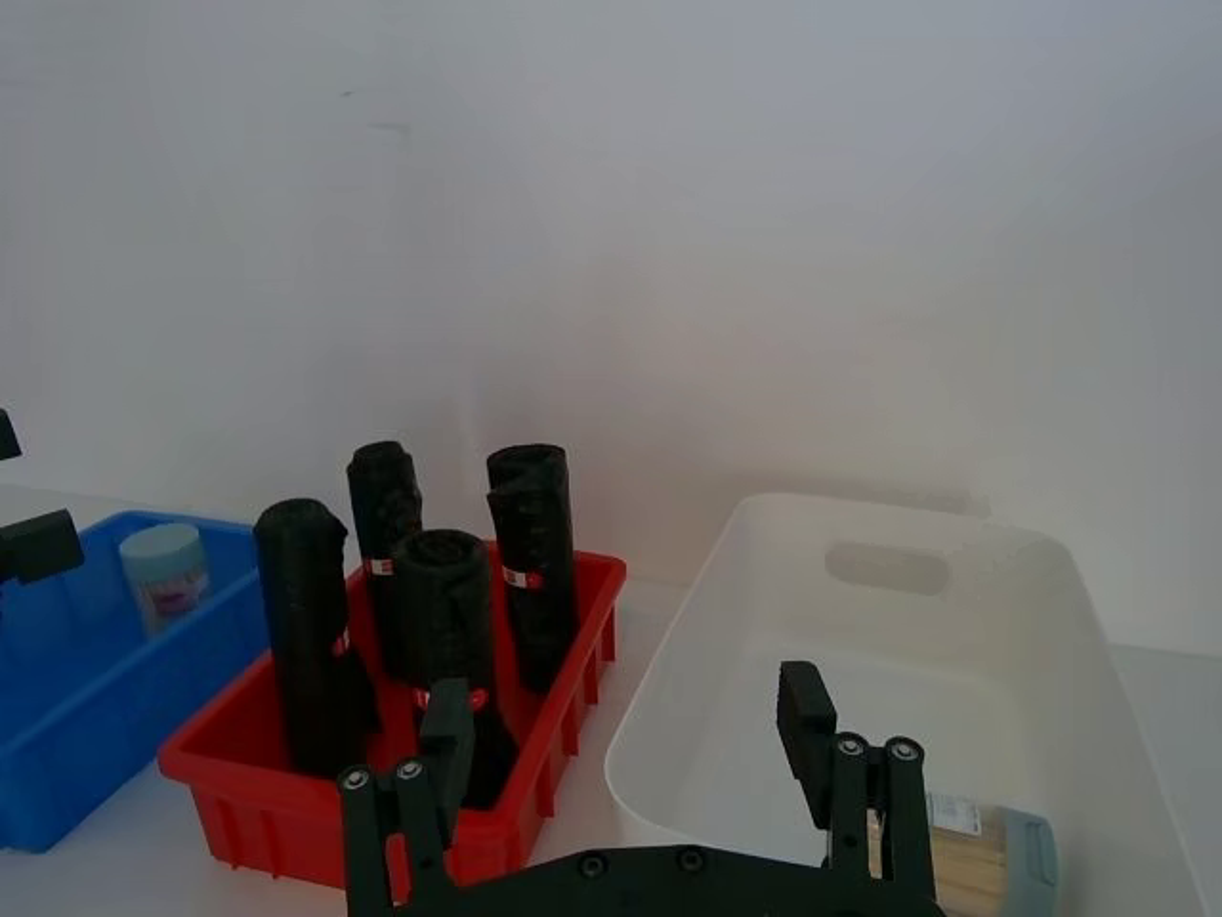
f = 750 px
width of the black roll located at column 527, row 476 in scene (meters) = 0.04
the black roll located at column 527, row 476 longest visible dimension (meters) = 0.16
range to the black roll located at column 527, row 476 (meters) = 0.43
